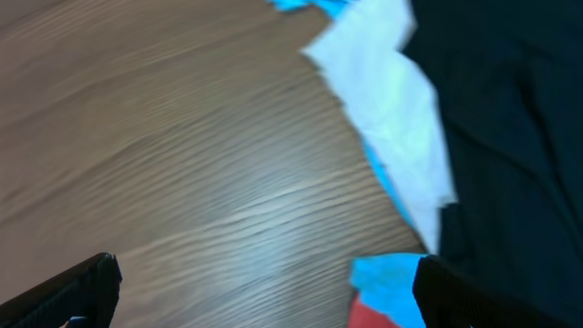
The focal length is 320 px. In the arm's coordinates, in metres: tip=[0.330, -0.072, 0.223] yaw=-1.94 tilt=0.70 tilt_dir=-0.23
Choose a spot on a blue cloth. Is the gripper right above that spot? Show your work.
Blue cloth: pixel (383, 273)
Spot straight below the gripper: (294, 249)
Error right in the picture ≈ 0.082 m
Error up in the picture ≈ -0.020 m
Picture right, in the arm's axes = (cos(yaw), sin(yaw)) = (cos(-1.94), sin(-1.94)) = (-0.361, -0.933)
Picture up, in the arm's axes = (-sin(yaw), cos(yaw)) = (0.933, -0.361)
Move = error right × picture right + error up × picture up = 0.082 × (-0.361, -0.933) + (-0.020) × (0.933, -0.361) = (-0.048, -0.069) m
Target = tip + move = (0.330, -0.072) + (-0.048, -0.069) = (0.282, -0.141) m
Length of the move = √((-0.048)² + (-0.069)²) = 0.084 m
Lined up (within 0.02 m)? 0.084 ≥ 0.02, so no
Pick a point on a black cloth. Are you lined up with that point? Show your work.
Black cloth: pixel (495, 47)
Spot straight below the gripper: (294, 249)
Error right in the picture ≈ 0.208 m
Error up in the picture ≈ 0.199 m
Picture right, in the arm's axes = (cos(yaw), sin(yaw)) = (cos(-1.94), sin(-1.94)) = (-0.361, -0.933)
Picture up, in the arm's axes = (-sin(yaw), cos(yaw)) = (0.933, -0.361)
Move = error right × picture right + error up × picture up = 0.208 × (-0.361, -0.933) + 0.199 × (0.933, -0.361) = (0.111, -0.266) m
Target = tip + move = (0.330, -0.072) + (0.111, -0.266) = (0.441, -0.338) m
Length of the move = √(0.111² + (-0.266)²) = 0.288 m
Lined up (within 0.02 m)? 0.288 ≥ 0.02, so no
